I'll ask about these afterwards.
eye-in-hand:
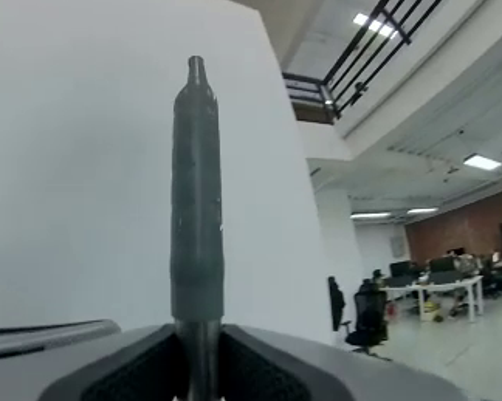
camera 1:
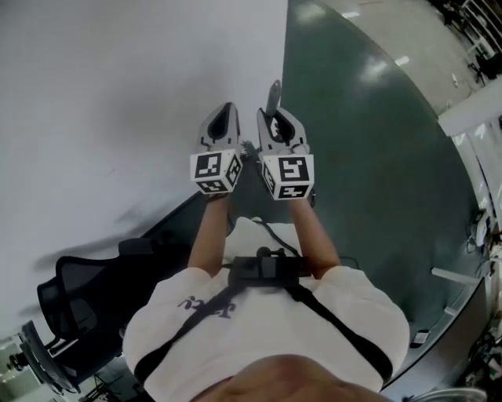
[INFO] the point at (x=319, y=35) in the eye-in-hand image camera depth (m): 4.49
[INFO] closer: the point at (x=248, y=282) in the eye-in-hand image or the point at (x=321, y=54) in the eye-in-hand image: point at (x=248, y=282) in the eye-in-hand image
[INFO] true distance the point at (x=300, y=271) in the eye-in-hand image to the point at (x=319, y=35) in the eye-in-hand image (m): 5.67
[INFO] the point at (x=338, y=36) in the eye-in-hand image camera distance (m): 4.61
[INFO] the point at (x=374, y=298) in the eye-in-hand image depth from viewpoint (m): 3.28
